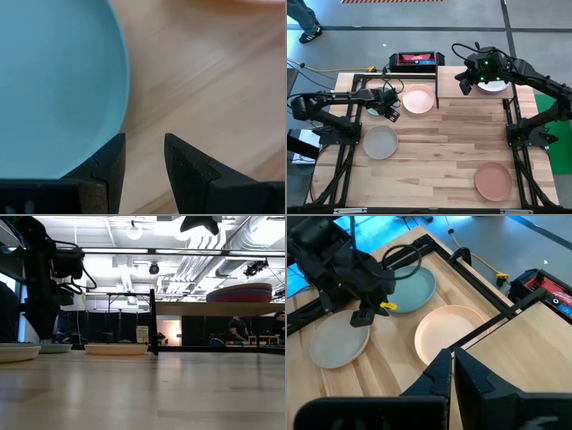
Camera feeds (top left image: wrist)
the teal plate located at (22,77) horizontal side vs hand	left
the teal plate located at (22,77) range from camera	13.7 cm
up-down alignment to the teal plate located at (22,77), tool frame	3.0 cm up
